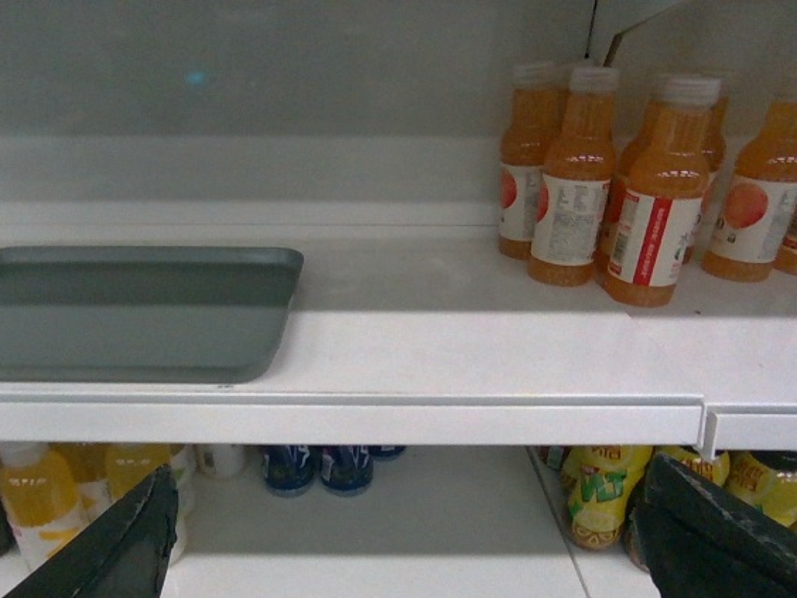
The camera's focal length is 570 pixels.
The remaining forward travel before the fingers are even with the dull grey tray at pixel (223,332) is 13.1 inches.
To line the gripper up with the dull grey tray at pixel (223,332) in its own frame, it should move 4.8 inches to the left and 6.0 inches down.
